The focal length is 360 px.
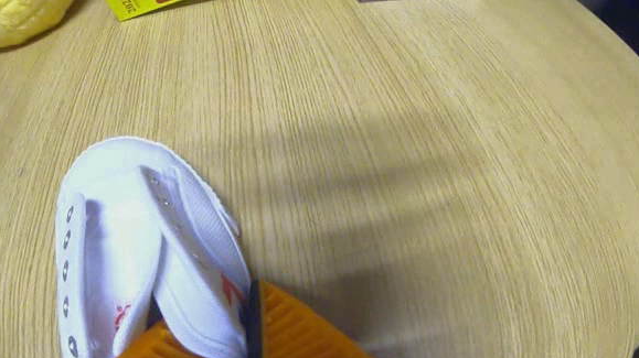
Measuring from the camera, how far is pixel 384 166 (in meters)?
0.214

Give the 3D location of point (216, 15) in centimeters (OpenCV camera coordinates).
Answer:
(-9.2, -17.7, 30.0)

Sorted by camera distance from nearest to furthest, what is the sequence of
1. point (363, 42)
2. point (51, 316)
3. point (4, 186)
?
point (51, 316)
point (4, 186)
point (363, 42)

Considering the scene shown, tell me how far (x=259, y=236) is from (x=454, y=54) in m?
0.224

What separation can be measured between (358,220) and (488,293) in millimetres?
88

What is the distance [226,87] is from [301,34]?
0.090 metres

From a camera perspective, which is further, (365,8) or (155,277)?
(365,8)

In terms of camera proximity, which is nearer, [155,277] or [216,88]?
[155,277]

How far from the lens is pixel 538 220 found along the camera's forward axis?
19.4cm

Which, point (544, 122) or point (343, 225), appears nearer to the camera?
point (343, 225)

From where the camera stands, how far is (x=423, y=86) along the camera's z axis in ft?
0.823

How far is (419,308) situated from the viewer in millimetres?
169

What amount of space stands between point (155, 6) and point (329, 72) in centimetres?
21.1

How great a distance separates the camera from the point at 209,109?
238 mm

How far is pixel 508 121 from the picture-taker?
234 mm

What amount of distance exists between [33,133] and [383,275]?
0.284 m

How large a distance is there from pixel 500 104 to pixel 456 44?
0.078 metres

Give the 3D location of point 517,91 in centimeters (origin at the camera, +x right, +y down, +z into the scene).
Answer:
(16.1, -7.1, 25.0)

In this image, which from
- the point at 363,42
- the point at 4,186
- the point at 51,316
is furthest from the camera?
the point at 363,42

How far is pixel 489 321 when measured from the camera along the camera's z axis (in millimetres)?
163

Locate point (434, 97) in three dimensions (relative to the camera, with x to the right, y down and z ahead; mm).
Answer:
(84, -63, 245)

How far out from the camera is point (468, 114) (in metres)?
0.237

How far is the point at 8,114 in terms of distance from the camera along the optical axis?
238mm
